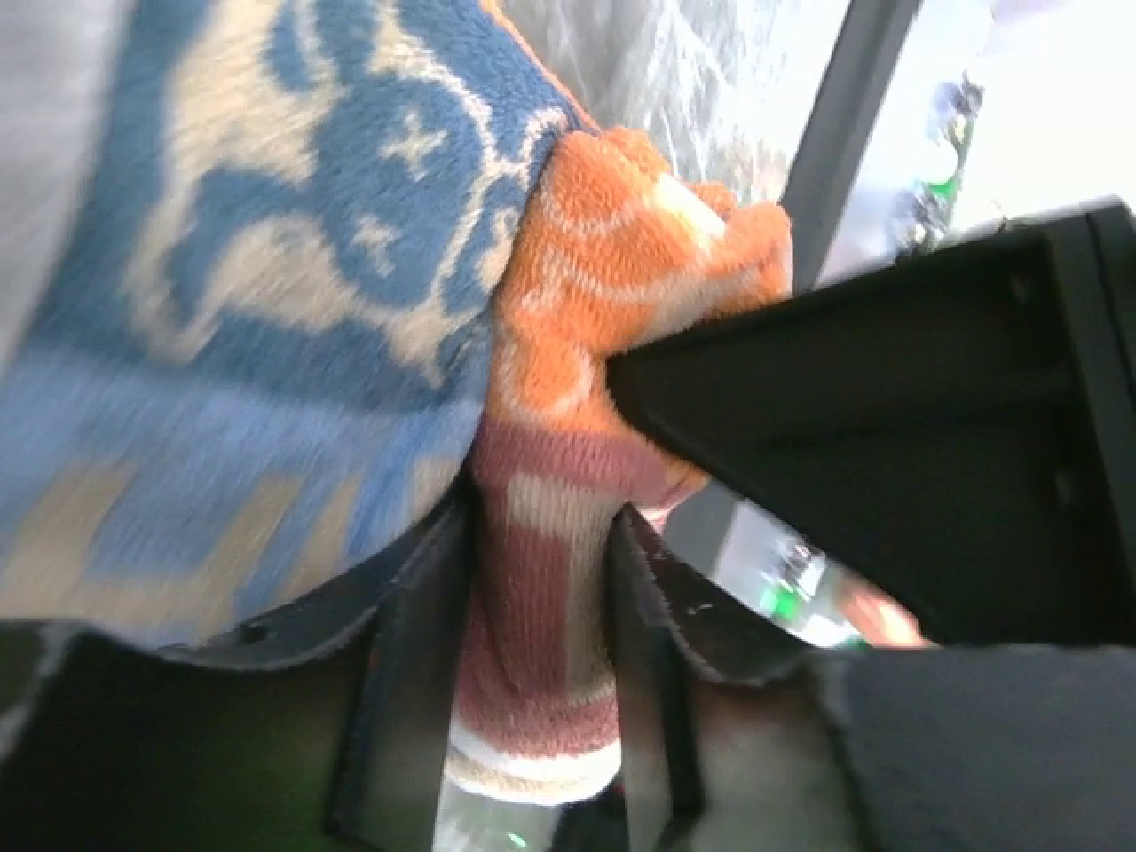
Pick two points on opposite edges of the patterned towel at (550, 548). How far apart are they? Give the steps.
Real size ≈ 12.7 cm
Edge pixels: (466, 786), (681, 182)
Size in pixels = √((681 − 466)² + (786 − 182)²) = 641 px
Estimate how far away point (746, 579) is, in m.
0.564
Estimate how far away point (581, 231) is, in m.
0.123
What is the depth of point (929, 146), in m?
0.679
